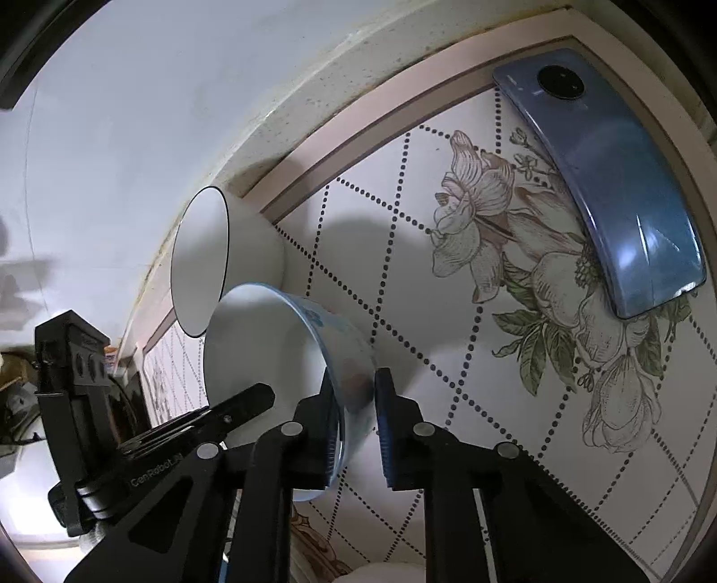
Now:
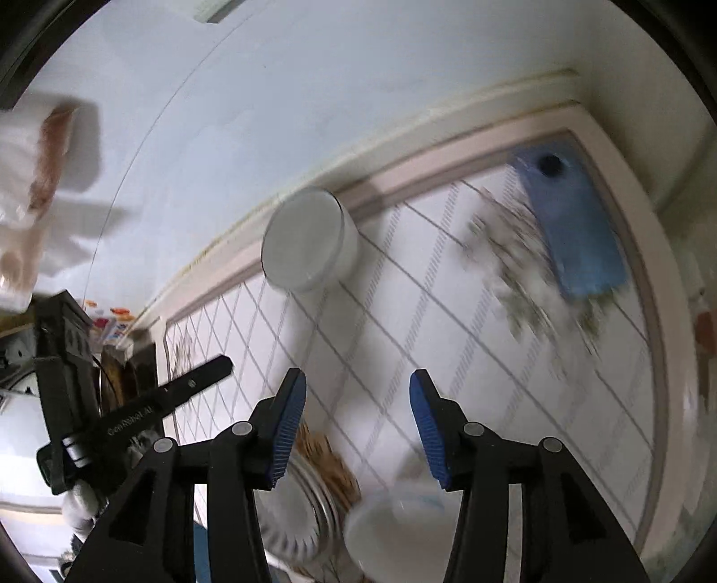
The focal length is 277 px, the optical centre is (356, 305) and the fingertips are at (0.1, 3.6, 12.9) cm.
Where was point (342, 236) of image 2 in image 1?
[231, 250]
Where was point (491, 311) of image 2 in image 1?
[486, 342]
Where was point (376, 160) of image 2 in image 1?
[292, 126]
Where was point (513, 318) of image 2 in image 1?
[523, 352]
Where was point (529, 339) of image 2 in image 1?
[550, 385]
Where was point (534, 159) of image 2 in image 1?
[531, 74]
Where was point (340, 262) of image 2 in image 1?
[243, 281]
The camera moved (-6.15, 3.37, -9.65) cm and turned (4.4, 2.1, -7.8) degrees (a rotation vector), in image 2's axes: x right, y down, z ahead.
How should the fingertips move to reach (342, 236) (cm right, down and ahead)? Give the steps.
Same point in image 1: (231, 250)
Lens distortion: small
Corrected for the turn = (231, 250) rotated by (-4.4, -2.1, 7.8) degrees = (228, 254)
Parallax in x = 228 - 342 = -114 px
Pixels from centre = 228 - 356 = -128 px
Depth = (focal length · move right - pixels from centre · move ahead) / parallax = (277 · (-6.15) - (-128) · (-9.65)) / (-114) = (-1703.55 - 1235.2) / (-114) = -2938.75 / (-114) = 25.8 cm
Right of the camera ≈ -1.3 cm
Down from the camera ≈ -6.6 cm
From the fingertips = (right, down, depth) - fingertips = (-1.3, -6.6, 25.8) - (0.1, 3.6, 12.9) = (-1.4, -10.2, 12.9) cm
Between the fingers? no
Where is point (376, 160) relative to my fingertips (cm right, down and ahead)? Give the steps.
Same point in image 1: (292, 126)
Lens distortion: too large to triangulate
Depth ≈ 28.6 cm
Right of the camera ≈ 2.4 cm
Down from the camera ≈ -16.6 cm
From the fingertips = (right, down, depth) - fingertips = (2.4, -16.6, 28.6) - (0.1, 3.6, 12.9) = (2.3, -20.2, 15.7) cm
Between the fingers? no
